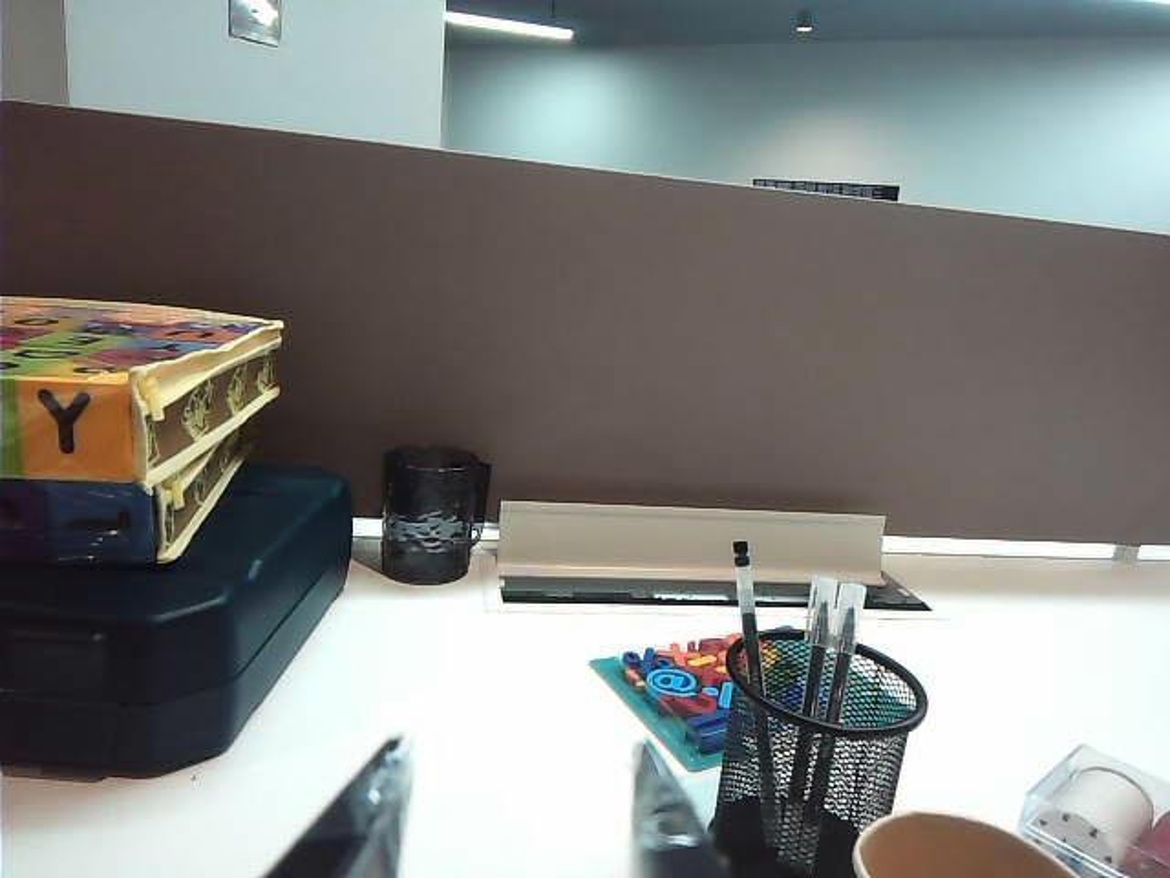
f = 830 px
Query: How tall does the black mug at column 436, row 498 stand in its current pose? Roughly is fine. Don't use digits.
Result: Ten centimetres.
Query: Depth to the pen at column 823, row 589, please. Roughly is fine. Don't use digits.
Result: Forty-three centimetres.
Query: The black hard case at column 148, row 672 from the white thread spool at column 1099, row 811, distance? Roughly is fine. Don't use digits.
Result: Forty-six centimetres.
